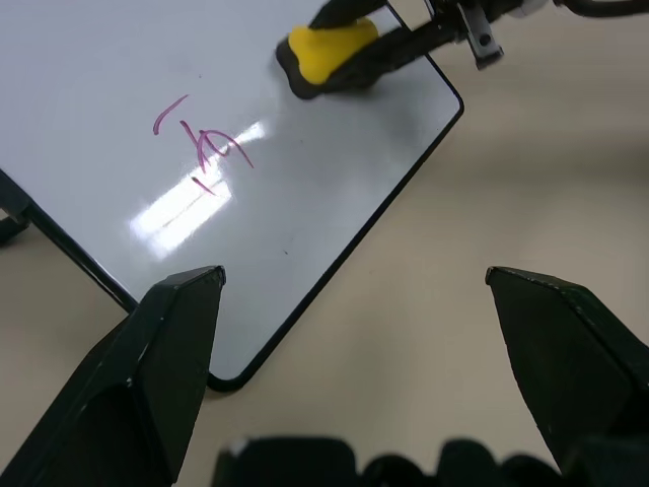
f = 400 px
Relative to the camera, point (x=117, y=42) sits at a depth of 18 centimeters.
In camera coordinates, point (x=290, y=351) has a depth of 19 centimeters.
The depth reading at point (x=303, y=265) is 20 centimeters.
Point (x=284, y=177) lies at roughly 21 centimeters from the camera.
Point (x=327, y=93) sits 24 centimeters from the camera.
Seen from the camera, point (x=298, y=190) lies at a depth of 21 centimeters.
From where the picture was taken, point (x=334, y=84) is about 23 centimeters away.
